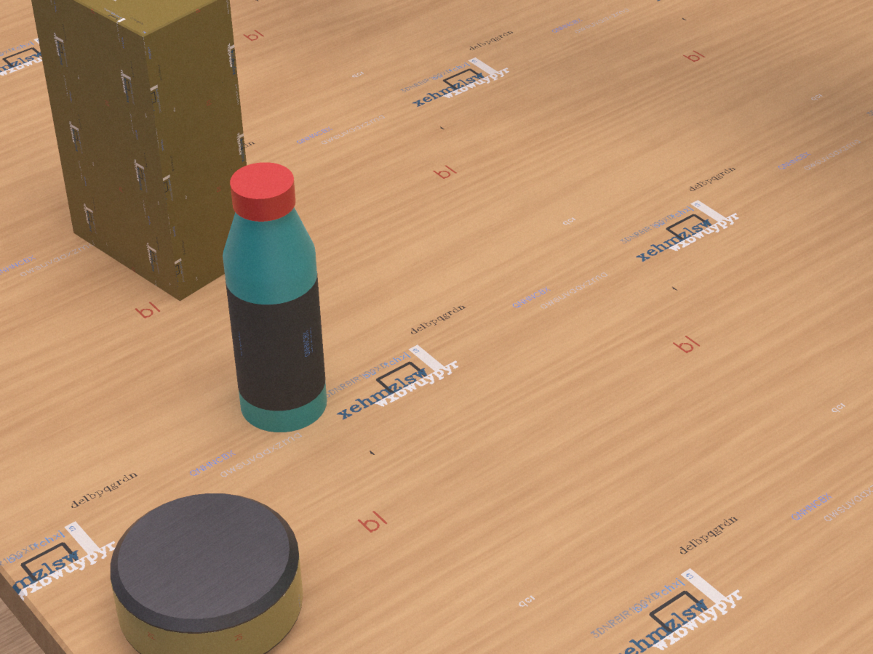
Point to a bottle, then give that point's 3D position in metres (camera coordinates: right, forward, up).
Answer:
(273, 303), at (-0.078, 0.877, 0.011)

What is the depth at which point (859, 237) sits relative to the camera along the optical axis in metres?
1.048

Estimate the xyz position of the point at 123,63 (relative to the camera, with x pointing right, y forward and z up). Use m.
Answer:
(-0.160, 0.931, 0.135)

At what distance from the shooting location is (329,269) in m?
1.035

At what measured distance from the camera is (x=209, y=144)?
3.201 feet

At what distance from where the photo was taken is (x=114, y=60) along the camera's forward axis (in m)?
0.936

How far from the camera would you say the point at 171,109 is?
94.3 cm

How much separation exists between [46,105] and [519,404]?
41.5 cm

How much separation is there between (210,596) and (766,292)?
37.9cm

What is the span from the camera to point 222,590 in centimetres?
80.2

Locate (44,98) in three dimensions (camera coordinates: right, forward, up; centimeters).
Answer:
(-25.4, 117.9, 14.8)

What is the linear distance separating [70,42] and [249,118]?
0.693ft

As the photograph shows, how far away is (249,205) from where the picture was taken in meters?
0.849

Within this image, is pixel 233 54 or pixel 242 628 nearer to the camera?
pixel 242 628

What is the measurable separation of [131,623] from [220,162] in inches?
11.33

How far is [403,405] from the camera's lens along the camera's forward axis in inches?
37.20

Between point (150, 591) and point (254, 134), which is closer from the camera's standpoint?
point (150, 591)
